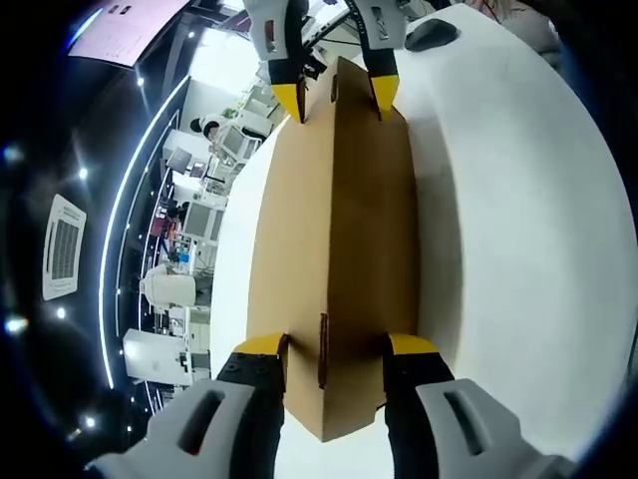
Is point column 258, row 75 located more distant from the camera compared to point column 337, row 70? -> Yes
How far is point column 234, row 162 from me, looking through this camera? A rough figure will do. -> 95 in
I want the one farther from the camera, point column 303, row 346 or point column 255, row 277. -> Point column 255, row 277
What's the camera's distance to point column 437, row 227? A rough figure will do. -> 6 in
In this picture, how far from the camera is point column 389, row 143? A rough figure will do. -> 6 in
